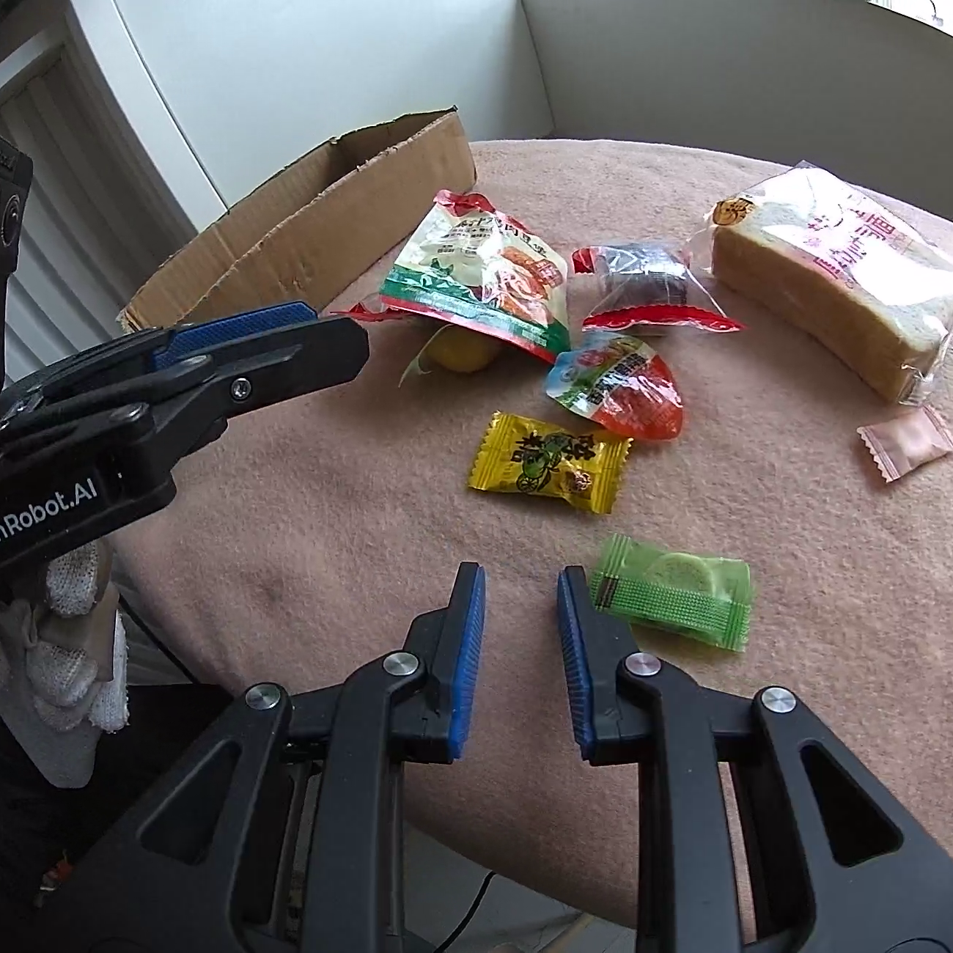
Which one's nearer, the green wrapped candy or the yellow candy packet? the green wrapped candy
Which one's nearer, the glossy printed pouch or the small pink sachet? the small pink sachet
Which one's nearer, the red-and-blue jelly cup or the pink-clothed table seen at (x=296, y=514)? the red-and-blue jelly cup
What does the yellow candy packet measure across? 2.4 cm
Estimate depth: the bagged bread slice. 12.5 cm
